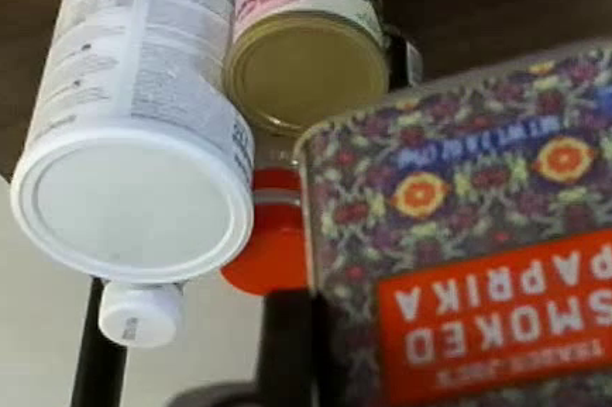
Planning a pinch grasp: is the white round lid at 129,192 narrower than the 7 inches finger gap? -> yes
